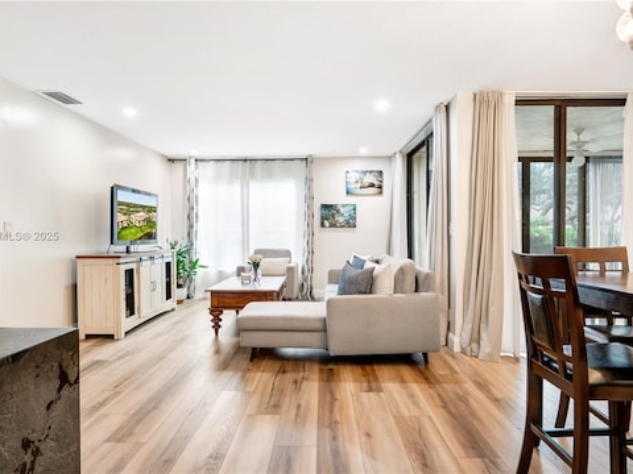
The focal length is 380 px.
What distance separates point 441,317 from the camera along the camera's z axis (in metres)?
3.55

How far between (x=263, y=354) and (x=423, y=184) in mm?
3180

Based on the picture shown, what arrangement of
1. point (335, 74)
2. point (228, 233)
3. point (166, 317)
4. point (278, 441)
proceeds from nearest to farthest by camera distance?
point (278, 441)
point (335, 74)
point (166, 317)
point (228, 233)

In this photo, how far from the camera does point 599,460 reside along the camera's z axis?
188 cm

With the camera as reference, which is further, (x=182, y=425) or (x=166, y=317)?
(x=166, y=317)

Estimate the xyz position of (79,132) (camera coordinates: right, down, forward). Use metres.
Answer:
(-2.61, -1.15, 4.11)

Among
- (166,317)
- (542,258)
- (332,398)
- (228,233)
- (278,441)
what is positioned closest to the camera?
(542,258)

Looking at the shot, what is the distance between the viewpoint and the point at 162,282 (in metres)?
5.12

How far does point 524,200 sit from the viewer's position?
377cm

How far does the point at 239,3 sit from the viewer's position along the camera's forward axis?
213 cm

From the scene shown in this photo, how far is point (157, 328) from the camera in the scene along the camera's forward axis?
14.5ft

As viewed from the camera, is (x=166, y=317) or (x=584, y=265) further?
(x=166, y=317)

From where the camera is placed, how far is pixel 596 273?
2.20 meters

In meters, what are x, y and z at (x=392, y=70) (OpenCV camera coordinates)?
(0.60, -1.33, 3.01)

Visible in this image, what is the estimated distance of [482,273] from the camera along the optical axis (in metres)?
3.42

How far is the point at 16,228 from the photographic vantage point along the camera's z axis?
330 centimetres

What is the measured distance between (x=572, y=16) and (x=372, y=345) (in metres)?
2.63

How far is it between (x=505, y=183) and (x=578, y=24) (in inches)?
54.4

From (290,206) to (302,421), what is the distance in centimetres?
465

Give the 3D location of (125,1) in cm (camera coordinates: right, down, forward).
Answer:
(-107, -132, 211)

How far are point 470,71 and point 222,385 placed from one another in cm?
311

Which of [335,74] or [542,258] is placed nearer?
[542,258]

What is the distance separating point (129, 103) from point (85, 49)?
113 centimetres
